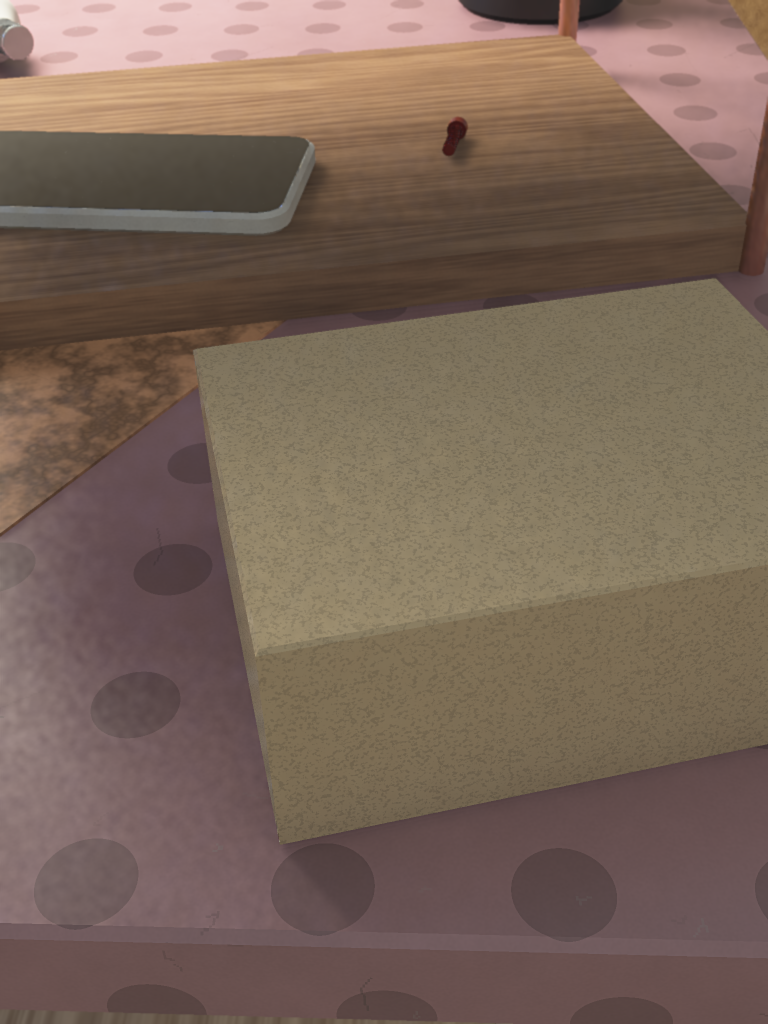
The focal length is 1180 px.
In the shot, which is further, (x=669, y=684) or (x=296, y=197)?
(x=296, y=197)

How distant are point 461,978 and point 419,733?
0.046 m

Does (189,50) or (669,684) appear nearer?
(669,684)

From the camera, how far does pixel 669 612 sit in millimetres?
211

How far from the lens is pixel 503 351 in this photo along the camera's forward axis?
10.54 inches

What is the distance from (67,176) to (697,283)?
9.44 inches

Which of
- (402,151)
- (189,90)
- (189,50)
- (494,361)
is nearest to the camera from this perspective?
(494,361)

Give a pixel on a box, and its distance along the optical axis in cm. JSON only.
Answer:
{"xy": [495, 548], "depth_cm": 21.4}

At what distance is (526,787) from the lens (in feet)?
0.765

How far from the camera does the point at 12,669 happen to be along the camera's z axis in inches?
10.48

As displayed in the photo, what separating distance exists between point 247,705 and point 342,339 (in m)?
0.086

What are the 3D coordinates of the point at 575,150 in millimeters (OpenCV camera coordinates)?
(73, -138, 451)

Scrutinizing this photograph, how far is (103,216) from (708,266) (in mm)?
207

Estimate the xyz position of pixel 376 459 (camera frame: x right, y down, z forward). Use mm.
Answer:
(-2, -11, 236)

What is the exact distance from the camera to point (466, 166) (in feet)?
1.446

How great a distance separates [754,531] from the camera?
8.49 inches

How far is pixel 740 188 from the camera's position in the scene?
46.3 cm

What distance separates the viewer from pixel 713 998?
217mm
